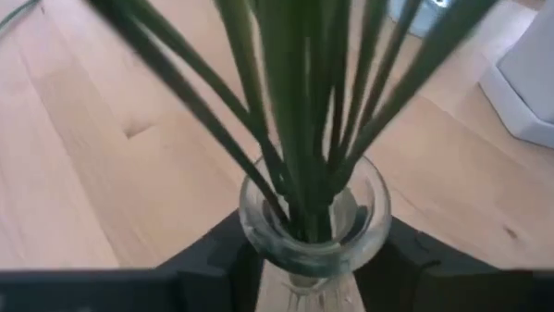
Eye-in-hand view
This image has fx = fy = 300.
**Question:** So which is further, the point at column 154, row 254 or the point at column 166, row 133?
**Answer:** The point at column 166, row 133.

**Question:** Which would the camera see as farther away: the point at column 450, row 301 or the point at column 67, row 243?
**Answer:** The point at column 67, row 243.

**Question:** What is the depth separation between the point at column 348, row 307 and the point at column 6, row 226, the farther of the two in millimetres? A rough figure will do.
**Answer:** 36 millimeters.

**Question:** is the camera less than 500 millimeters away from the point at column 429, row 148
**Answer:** Yes.

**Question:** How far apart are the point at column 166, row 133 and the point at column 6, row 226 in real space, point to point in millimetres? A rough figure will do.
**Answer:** 129 millimeters.

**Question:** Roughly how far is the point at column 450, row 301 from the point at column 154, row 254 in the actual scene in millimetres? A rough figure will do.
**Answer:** 194 millimeters.

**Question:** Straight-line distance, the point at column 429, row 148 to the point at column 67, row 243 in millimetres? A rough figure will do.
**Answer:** 281 millimeters.

